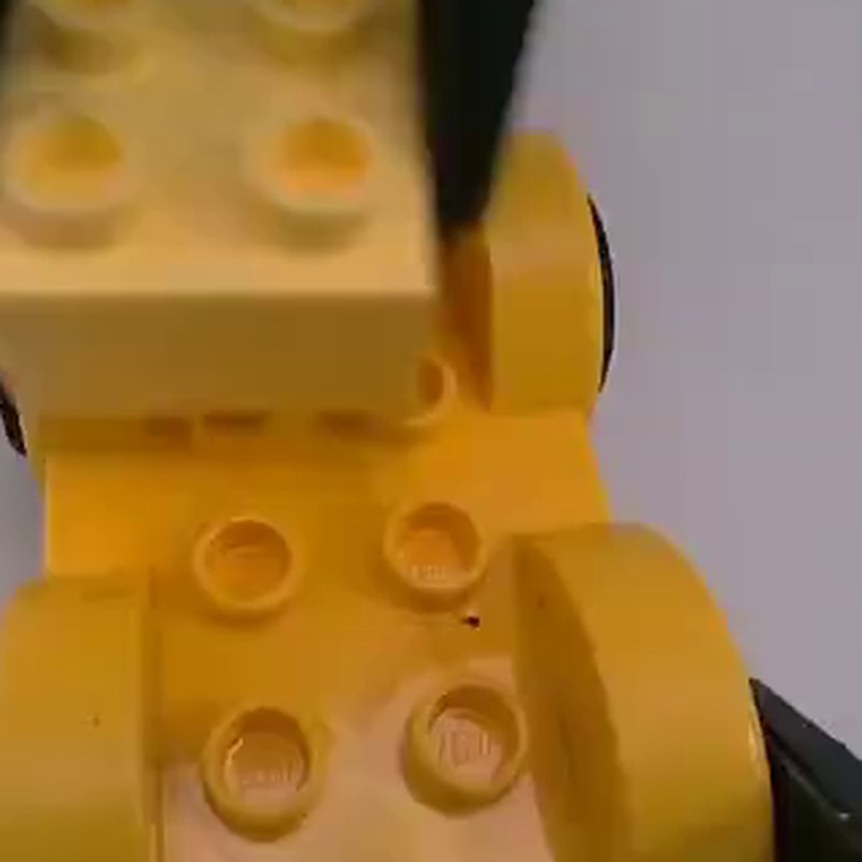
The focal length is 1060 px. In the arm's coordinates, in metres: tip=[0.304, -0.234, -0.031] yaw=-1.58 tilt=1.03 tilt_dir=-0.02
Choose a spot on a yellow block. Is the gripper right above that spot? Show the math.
Yellow block: pixel (197, 235)
Going straight down, the gripper lands at: (367, 742)
Offset right in the image ≈ -0.013 m
Offset up in the image ≈ 0.025 m
Image right, in the arm's axes = (cos(yaw), sin(yaw)) = (cos(-1.58), sin(-1.58)) = (-0.009, -1.000)
Image up, in the arm's axes = (-sin(yaw), cos(yaw)) = (1.000, -0.009)
Move = offset right × image right + offset up × image up = -0.013 × (-0.009, -1.000) + 0.025 × (1.000, -0.009) = (0.025, 0.013) m
Goal = tip + move = (0.304, -0.234) + (0.025, 0.013) = (0.329, -0.221) m
Distance to move = √(0.025² + 0.013²) = 0.028 m
Lined up (within 0.02 m)? 0.028 ≥ 0.02, so no
